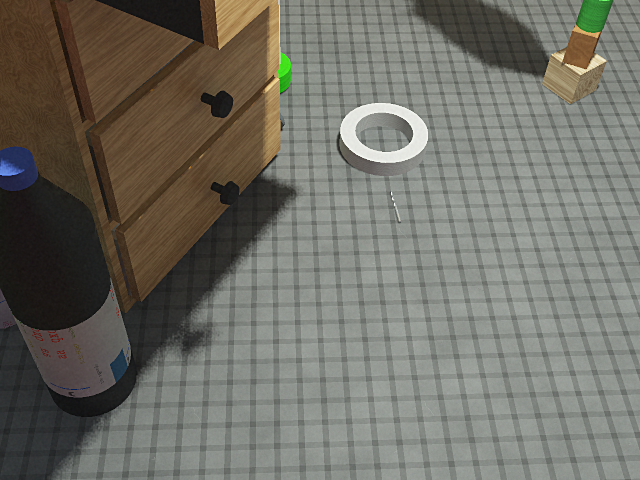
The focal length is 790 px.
Operator: Is it the block at pixel [581, 47] or the bottle at pixel [61, 290] that's farther from the camera? Format: JSON
Robot: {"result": "block"}
Operator: Under 79 cm from the camera, the cube at pixel [572, 77]? Format: JSON
Robot: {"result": false}
Operator: Work out which of the point at [202, 145] and the point at [31, 245] is closer to the camera. Format: JSON
Robot: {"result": "point at [31, 245]"}
Operator: Estimate the real-world distance between the bottle at pixel [61, 290] and the cube at pixel [572, 77]. Answer in centimetres. Format: JSON
Robot: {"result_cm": 76.3}
Operator: What is the direct line distance between the point at [202, 145] and the point at [130, 385]? Answer in centimetres. Format: JSON
Robot: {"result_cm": 26.4}
Operator: the point at [62, 67] further from lens than the point at [182, 12]
Format: JSON
Robot: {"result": true}
Operator: Depth-wise, the point at [230, 400] or the point at [228, 247]: which comes first? Format: JSON
Robot: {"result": "point at [230, 400]"}
Operator: In this photo, does the point at [130, 385] lie less than 50 cm from the point the shot was taken from? Format: JSON
Robot: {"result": false}
